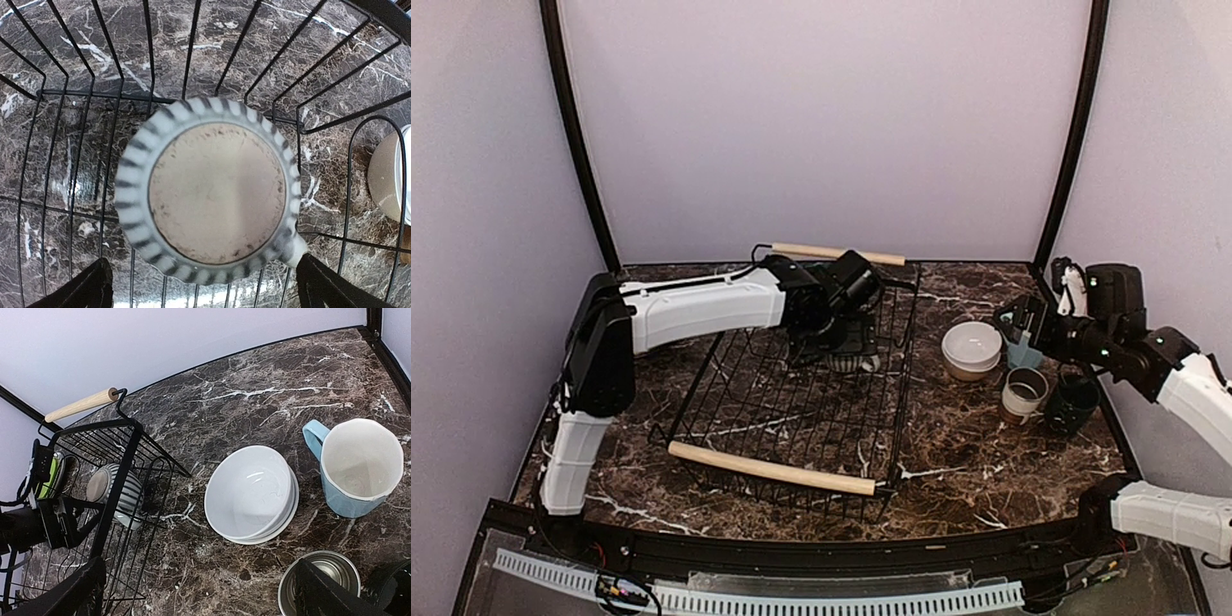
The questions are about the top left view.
how far r the fingers from the grey-striped mug near (x=214, y=196) -> 39 mm
